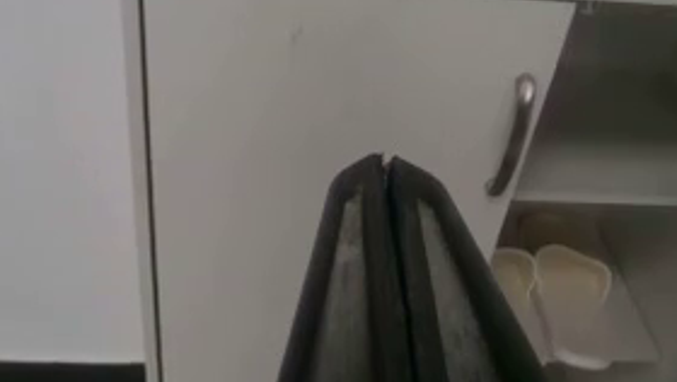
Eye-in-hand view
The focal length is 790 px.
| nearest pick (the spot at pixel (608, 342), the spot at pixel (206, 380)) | The spot at pixel (206, 380) |
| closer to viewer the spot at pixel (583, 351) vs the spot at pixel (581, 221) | The spot at pixel (583, 351) |
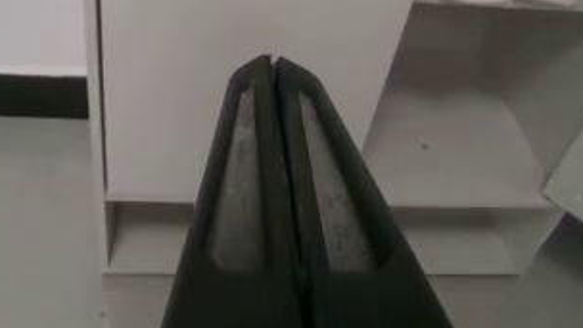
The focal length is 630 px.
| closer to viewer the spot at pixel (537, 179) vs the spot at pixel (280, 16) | The spot at pixel (280, 16) |
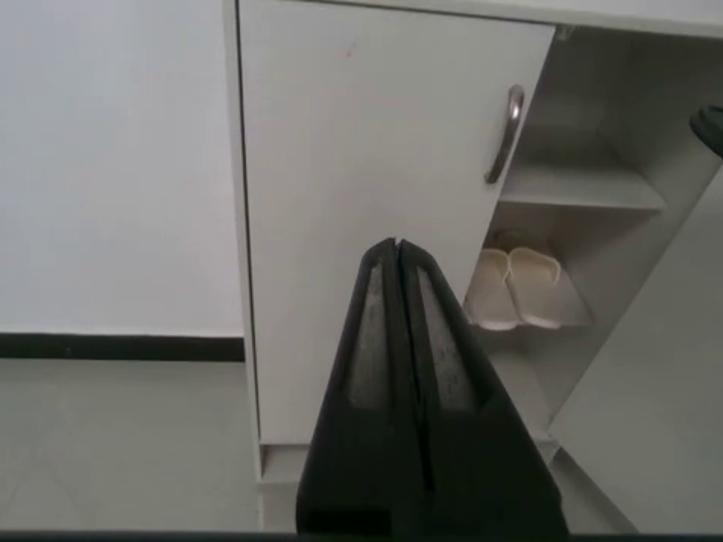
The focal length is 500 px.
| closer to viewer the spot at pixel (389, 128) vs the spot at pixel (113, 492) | The spot at pixel (389, 128) |
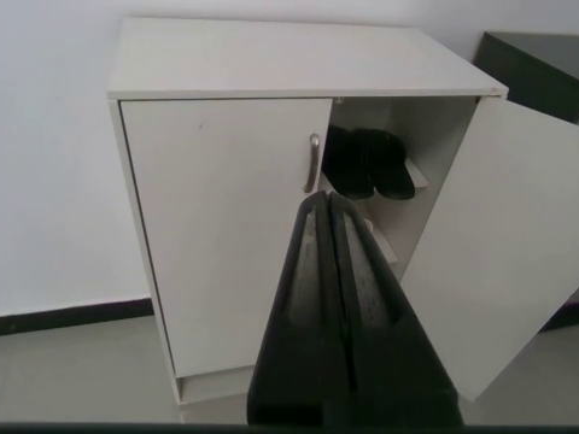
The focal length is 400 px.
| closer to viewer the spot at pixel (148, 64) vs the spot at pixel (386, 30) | The spot at pixel (148, 64) |
